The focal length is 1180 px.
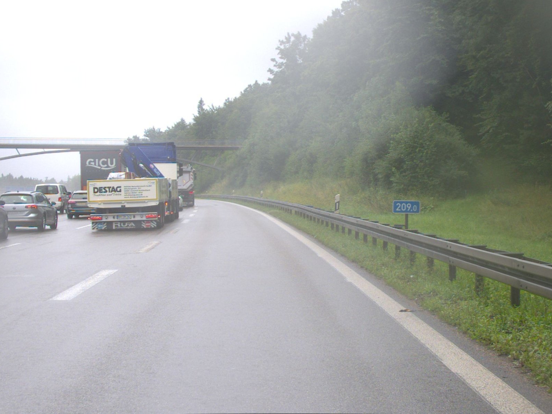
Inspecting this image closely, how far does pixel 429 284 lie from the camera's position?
1746 centimetres

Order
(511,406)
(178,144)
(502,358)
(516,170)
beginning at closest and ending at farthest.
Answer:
(511,406)
(502,358)
(178,144)
(516,170)

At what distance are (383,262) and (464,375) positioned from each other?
13.4 metres

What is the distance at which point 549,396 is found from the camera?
28.2ft

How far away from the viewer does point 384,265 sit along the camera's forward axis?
21.8 metres

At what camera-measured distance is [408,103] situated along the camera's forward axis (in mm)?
68616

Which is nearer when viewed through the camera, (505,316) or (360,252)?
(505,316)

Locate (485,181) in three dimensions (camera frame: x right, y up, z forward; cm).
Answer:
(1075, 130, 6067)

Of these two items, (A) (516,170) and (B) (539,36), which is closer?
(B) (539,36)

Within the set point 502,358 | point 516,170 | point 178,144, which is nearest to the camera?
point 502,358

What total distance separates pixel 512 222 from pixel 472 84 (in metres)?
33.0

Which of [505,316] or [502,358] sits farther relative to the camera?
[505,316]

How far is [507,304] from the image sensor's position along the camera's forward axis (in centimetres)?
1357

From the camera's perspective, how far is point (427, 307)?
14.8 m

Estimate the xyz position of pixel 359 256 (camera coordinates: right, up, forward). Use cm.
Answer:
(174, -103, 2460)

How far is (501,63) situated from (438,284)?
150ft

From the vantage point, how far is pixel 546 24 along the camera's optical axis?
53.3 m

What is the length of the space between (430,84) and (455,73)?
15.7 ft

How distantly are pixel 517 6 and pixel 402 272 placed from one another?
3931 centimetres

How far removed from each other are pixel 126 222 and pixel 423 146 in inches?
748

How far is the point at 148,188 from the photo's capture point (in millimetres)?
42475

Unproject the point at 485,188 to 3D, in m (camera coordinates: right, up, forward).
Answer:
(10.32, 0.90, 58.17)

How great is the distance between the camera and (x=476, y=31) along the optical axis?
6800cm
